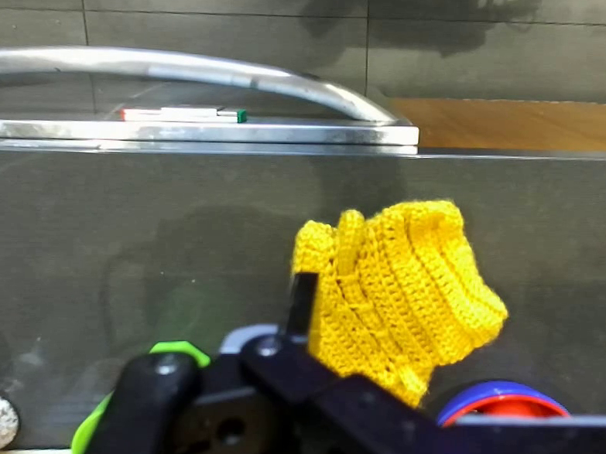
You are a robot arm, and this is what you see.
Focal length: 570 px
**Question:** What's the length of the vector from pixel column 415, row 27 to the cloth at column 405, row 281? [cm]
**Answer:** 92.9 cm.

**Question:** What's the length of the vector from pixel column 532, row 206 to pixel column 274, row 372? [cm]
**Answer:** 39.5 cm.

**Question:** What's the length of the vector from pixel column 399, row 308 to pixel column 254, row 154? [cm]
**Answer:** 16.6 cm.

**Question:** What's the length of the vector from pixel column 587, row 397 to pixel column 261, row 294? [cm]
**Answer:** 31.8 cm.

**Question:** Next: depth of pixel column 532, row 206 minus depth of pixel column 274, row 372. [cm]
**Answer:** 34.1 cm.

